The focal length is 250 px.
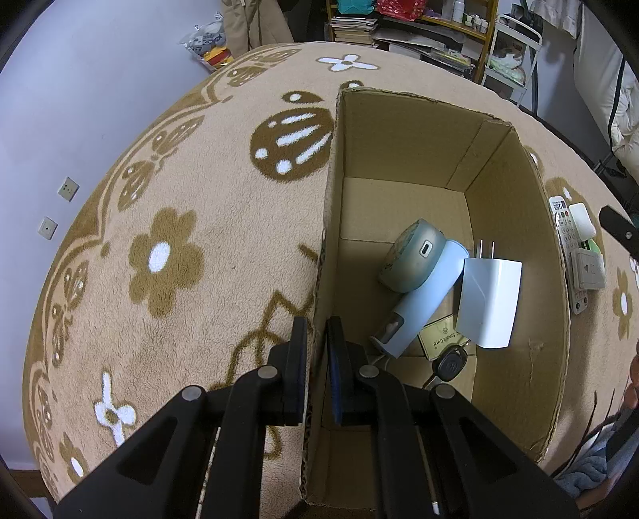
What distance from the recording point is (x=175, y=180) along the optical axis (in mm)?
266

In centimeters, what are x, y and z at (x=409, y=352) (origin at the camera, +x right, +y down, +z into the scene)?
(7.5, 7.4, 17.9)

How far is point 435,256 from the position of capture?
156mm

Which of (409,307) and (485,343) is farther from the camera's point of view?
(409,307)

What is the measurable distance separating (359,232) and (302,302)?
0.078 meters

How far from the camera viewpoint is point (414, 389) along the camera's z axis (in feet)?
0.237

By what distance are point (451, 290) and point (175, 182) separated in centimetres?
33.0

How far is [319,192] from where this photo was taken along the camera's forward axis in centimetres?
23.1

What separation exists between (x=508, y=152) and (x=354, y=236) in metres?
0.154

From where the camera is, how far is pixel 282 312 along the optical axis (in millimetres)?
197

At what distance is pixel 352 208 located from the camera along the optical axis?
0.222m

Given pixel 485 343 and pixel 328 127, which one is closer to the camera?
pixel 485 343

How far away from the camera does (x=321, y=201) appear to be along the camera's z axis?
227 millimetres

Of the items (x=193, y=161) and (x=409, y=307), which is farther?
(x=193, y=161)

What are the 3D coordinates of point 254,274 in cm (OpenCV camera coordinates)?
(-5.3, 1.1, 21.1)

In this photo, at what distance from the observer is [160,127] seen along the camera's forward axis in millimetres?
338

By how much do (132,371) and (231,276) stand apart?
0.512 feet

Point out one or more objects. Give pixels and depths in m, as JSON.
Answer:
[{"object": "fuzzy cloth carpet", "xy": [192, 188], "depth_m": 0.255}]
